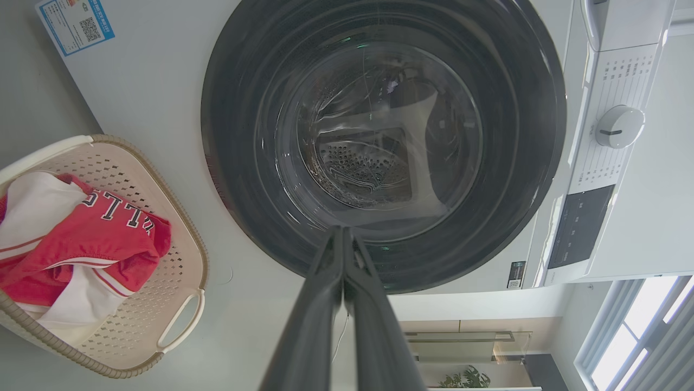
The surface at <120, 367> lies at roughly 31.1 cm from the camera.
